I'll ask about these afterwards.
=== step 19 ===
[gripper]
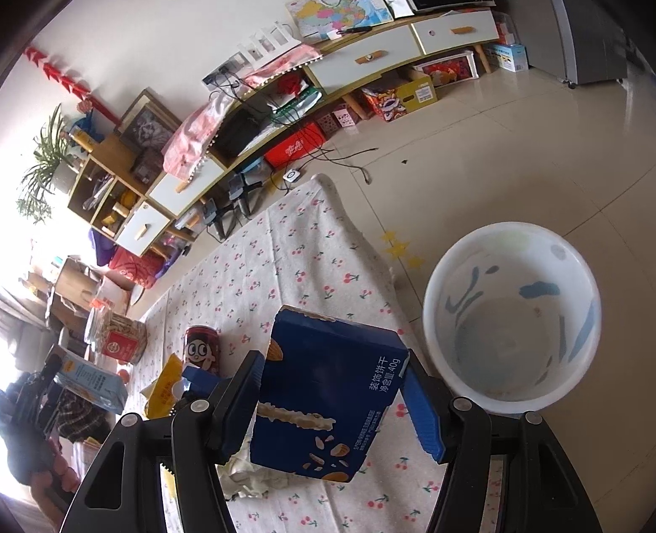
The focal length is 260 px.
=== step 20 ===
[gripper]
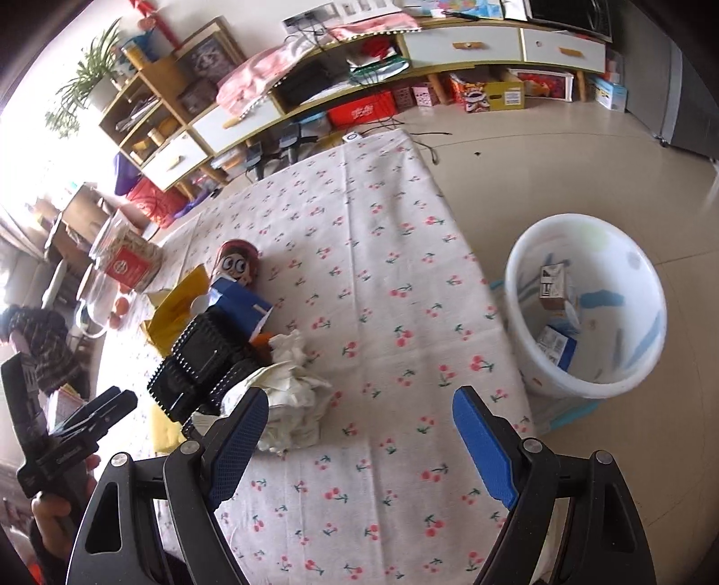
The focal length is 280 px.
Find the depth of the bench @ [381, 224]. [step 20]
Approximately 279 millimeters
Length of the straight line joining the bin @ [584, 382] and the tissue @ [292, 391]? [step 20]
Approximately 226 millimeters
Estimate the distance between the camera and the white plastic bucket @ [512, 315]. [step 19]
Approximately 312 millimeters
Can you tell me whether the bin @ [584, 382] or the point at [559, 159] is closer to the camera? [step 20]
The bin @ [584, 382]
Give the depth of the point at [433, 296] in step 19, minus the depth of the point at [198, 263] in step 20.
-142 millimeters
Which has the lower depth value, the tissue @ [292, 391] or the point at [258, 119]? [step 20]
The tissue @ [292, 391]
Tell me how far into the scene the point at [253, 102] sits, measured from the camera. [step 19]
Approximately 973 millimeters
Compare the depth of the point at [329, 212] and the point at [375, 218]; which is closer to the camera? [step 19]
The point at [329, 212]
